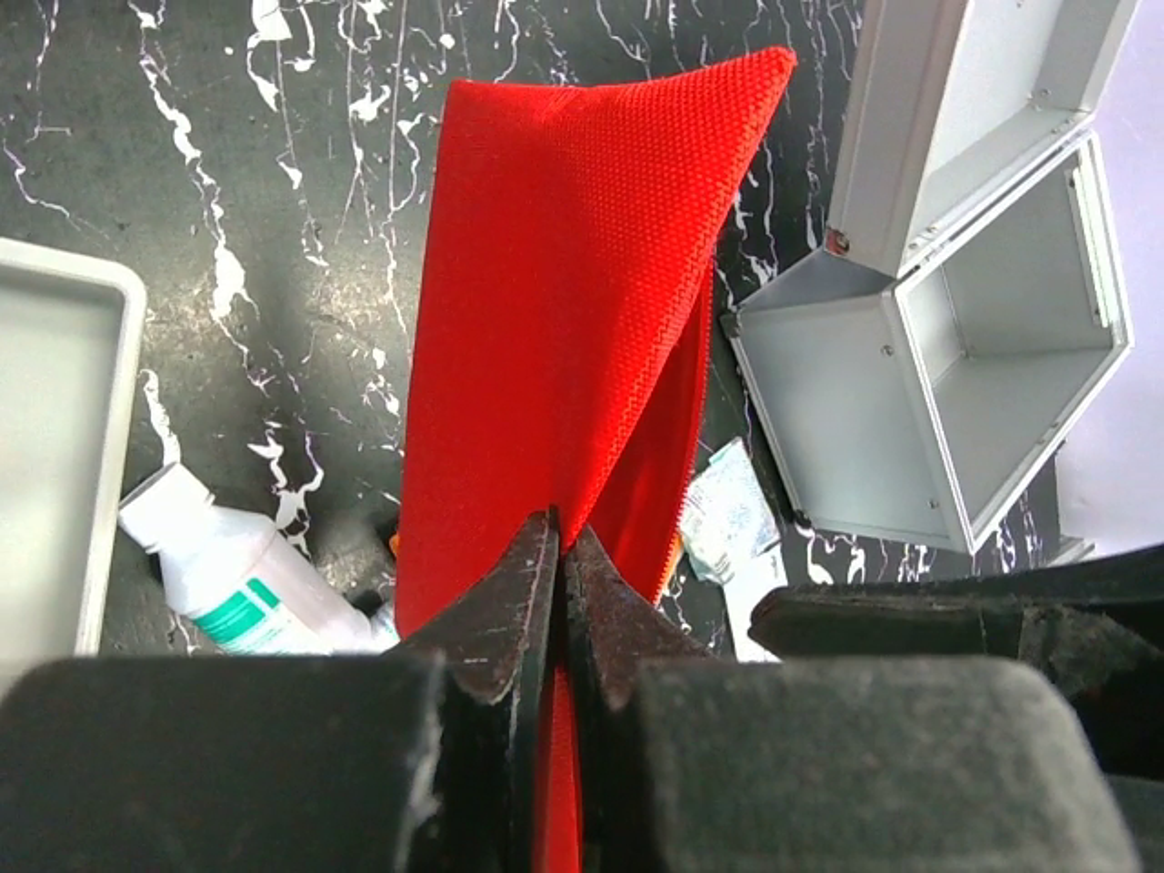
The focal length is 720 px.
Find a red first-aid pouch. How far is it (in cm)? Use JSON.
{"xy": [564, 291], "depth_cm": 13.5}
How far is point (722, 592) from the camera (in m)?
0.446
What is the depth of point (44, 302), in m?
0.247
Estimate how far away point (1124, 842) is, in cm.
2.9
